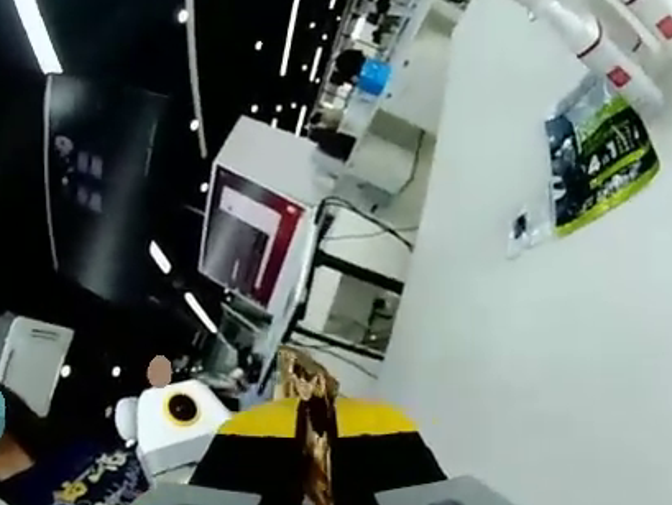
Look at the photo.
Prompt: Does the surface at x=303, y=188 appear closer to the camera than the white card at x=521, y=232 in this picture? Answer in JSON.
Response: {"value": false}

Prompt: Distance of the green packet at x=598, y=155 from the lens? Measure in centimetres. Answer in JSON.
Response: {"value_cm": 21.8}

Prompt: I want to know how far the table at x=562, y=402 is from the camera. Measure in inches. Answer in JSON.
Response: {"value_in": 7.1}

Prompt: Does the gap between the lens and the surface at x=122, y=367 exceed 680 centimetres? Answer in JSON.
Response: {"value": false}

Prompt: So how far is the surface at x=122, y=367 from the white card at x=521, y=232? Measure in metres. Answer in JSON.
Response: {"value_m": 4.850}

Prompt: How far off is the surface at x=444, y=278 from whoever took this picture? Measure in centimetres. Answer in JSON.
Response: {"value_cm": 45.3}

